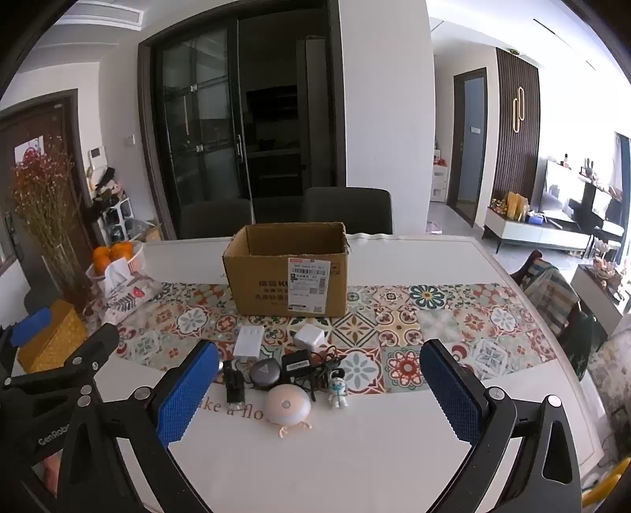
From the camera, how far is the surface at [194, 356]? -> ~8.6 cm
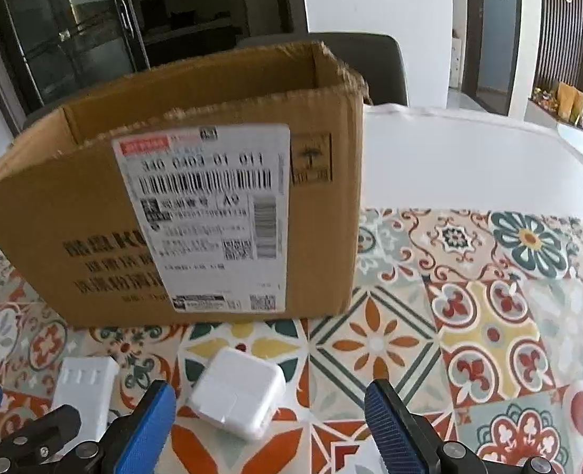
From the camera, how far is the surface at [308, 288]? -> ~19.4 cm
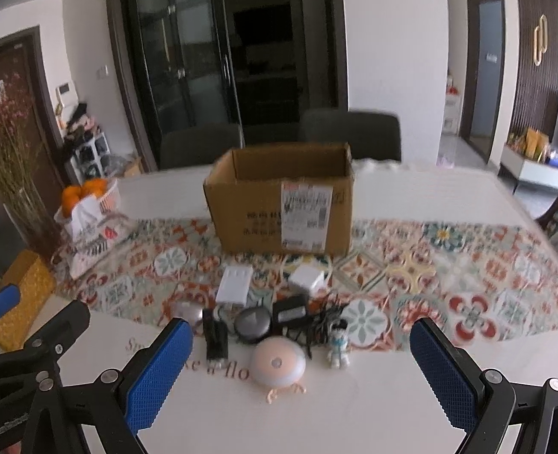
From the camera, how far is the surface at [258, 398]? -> ~27.9 cm
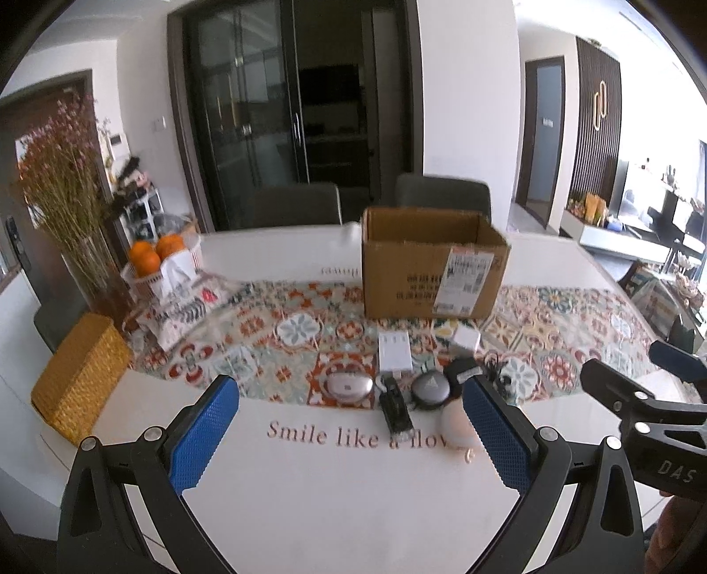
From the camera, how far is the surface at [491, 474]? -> ~25.2 cm
